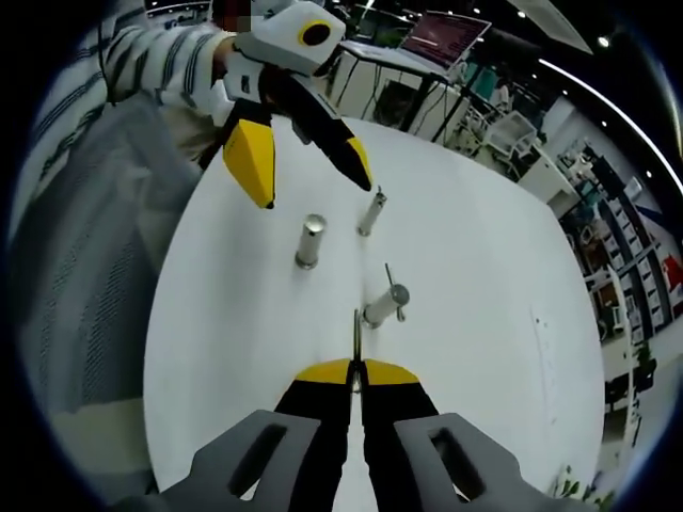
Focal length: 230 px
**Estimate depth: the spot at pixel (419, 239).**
Around 0.314m

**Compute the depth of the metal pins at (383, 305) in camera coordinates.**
Around 0.192m

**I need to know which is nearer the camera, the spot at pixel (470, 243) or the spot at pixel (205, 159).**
The spot at pixel (470, 243)

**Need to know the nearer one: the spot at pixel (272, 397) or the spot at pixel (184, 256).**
The spot at pixel (272, 397)

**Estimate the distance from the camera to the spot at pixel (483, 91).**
Around 1.119m

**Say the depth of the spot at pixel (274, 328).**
Around 0.199m

